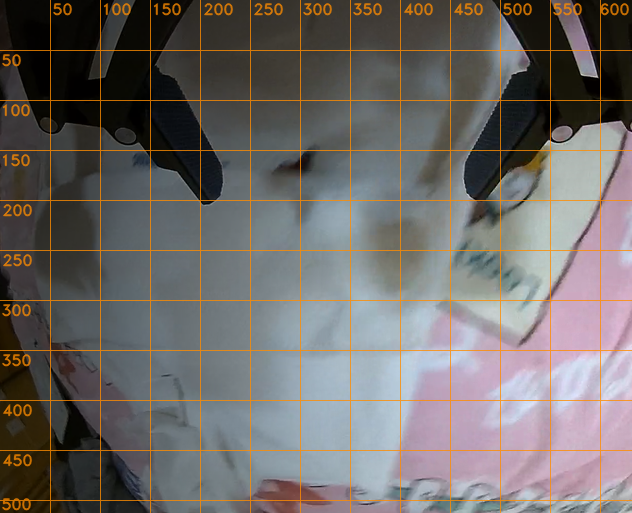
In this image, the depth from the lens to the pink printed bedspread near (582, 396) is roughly 159 mm.
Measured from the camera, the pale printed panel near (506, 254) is 169 mm away.
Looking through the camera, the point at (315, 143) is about 198 mm away.
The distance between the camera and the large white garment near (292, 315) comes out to 232 mm.
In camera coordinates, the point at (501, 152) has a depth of 78 mm.
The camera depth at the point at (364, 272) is 205 mm.
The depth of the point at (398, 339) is 208 mm.
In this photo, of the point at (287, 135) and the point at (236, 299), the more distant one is the point at (236, 299).
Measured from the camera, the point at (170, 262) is 263 mm away.
